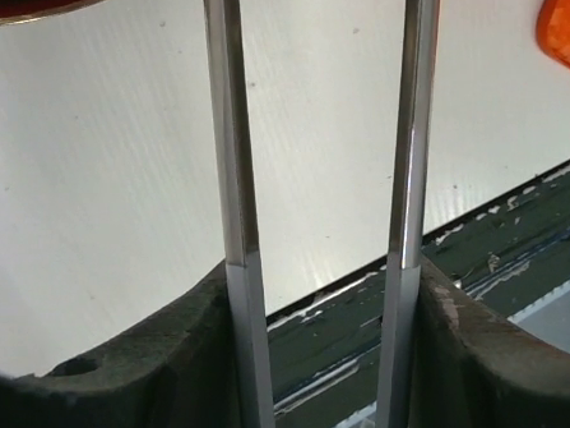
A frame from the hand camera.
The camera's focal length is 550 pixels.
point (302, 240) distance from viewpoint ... 33.7 centimetres
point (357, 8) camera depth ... 28.5 centimetres
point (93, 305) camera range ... 30.3 centimetres
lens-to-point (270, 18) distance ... 27.1 centimetres
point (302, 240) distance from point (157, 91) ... 12.6 centimetres
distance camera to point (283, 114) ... 29.6 centimetres
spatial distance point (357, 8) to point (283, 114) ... 6.9 centimetres
